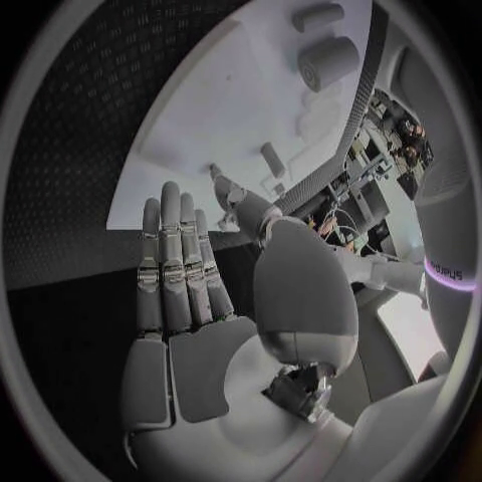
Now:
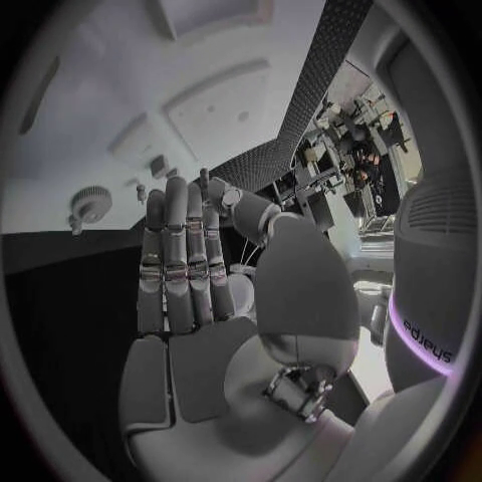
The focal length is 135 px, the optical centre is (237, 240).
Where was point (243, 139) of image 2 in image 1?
[316, 163]
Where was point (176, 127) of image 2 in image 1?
[290, 166]
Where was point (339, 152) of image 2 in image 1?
[384, 132]
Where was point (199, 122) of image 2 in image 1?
[299, 162]
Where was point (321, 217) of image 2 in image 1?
[376, 206]
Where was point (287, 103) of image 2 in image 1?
[339, 136]
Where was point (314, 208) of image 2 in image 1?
[369, 198]
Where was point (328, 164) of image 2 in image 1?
[376, 150]
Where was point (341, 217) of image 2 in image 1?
[397, 202]
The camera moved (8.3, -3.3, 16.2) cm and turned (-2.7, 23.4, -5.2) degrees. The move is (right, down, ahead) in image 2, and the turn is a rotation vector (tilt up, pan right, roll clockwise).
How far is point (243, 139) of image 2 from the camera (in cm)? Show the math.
Same point in image 1: (316, 163)
Lens distortion: too large to triangulate
Depth by eye ≈ 21.2 cm
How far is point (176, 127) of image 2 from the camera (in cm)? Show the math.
Same point in image 1: (290, 166)
Lens distortion: too large to triangulate
Depth by eye ≈ 12.4 cm
